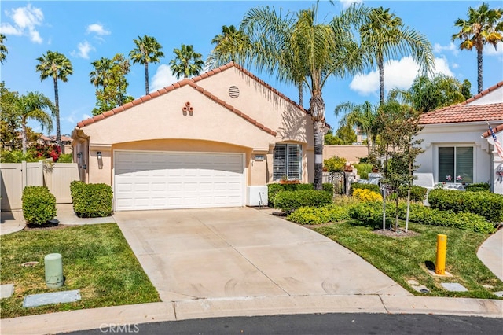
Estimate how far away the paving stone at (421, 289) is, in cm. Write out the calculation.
Edges: (412, 288), (428, 289)
Real span: about 29.7 cm
Span in the image = sqrt((428 - 412)^2 + (289 - 288)^2) = 16 px
Focal length: about 400 px
Distance from the camera = focal length * real span / span in the image = 400 * 29.7 / 16 = 742.5 cm
